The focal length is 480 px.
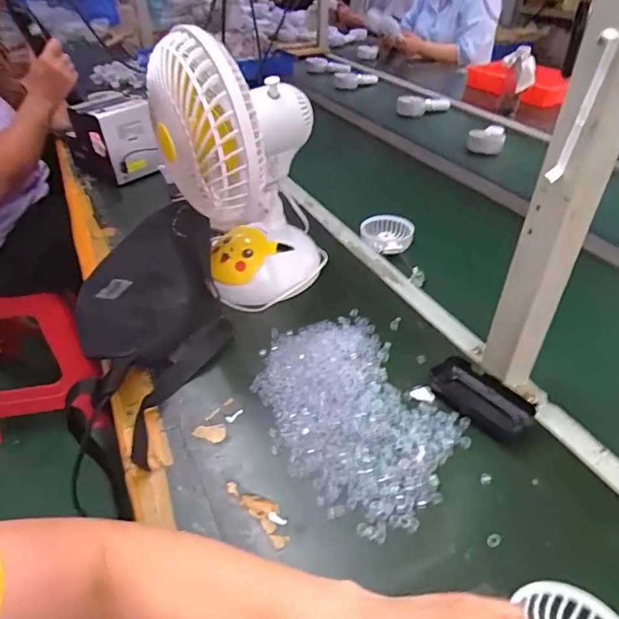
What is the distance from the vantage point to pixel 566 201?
42.6 cm

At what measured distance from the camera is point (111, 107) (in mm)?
980

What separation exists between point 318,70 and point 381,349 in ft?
5.225

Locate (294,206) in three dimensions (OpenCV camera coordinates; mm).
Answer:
(-22, -151, 707)

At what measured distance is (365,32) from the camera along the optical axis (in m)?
2.124

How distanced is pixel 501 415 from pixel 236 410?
0.913ft

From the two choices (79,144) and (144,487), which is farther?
(79,144)

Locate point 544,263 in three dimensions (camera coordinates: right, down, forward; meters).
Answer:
(0.229, -0.045, 0.469)

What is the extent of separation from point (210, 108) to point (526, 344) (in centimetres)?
40.7

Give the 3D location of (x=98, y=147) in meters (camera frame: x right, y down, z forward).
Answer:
(-0.421, -0.323, 0.958)

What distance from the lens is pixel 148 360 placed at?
1.781 ft

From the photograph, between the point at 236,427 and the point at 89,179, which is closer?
the point at 236,427

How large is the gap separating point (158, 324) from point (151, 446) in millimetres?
144

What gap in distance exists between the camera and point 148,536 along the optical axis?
35.9 centimetres

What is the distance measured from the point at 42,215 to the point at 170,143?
0.747 metres

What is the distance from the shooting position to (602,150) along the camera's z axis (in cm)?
39.2

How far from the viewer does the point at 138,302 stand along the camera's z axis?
57.6cm

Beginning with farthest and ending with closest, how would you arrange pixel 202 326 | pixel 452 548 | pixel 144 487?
pixel 202 326 > pixel 144 487 > pixel 452 548

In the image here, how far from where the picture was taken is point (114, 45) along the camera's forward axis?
231.1cm

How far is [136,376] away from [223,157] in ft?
0.875

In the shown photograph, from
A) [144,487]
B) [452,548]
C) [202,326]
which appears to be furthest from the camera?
[202,326]

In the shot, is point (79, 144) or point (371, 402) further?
point (79, 144)

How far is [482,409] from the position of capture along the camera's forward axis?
0.506 metres
